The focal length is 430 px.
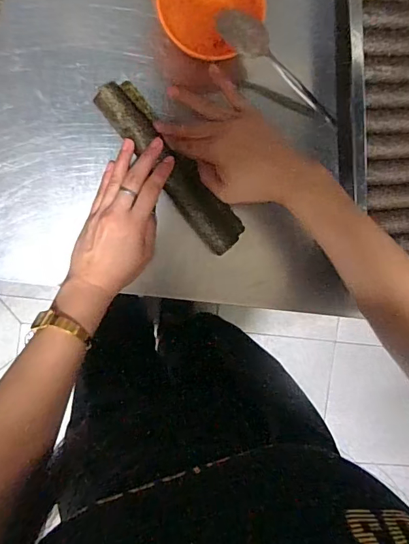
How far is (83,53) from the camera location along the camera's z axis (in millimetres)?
440

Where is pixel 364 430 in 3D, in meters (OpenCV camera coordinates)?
(0.499, 0.495, 1.337)

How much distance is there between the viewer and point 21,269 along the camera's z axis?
45.3cm

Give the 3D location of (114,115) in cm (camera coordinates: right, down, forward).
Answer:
(-9.1, -15.7, 43.0)

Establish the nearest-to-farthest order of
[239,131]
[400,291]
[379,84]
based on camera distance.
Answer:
[400,291] < [239,131] < [379,84]

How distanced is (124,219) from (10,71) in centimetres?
18.8

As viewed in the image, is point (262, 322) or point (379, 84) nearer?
point (379, 84)

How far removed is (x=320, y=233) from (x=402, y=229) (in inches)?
5.24

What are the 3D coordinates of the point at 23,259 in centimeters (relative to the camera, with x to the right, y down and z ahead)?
(-19.1, -1.3, 45.2)

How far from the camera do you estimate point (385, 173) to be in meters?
0.465

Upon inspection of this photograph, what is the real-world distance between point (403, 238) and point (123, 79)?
34.8 centimetres

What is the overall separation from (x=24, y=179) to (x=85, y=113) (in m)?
0.093

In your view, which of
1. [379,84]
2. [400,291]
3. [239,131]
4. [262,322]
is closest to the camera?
[400,291]

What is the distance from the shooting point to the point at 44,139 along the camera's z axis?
0.442 m

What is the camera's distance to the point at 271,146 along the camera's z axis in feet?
1.380

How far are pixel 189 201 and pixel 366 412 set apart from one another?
115.9 centimetres

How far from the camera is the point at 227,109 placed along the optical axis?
41.7 centimetres

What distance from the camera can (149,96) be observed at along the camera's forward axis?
0.453m

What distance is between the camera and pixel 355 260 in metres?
0.381

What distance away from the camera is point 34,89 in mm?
432

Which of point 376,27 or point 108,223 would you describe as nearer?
point 108,223

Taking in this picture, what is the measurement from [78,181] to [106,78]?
0.363 feet

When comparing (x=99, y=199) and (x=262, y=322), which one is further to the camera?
(x=262, y=322)
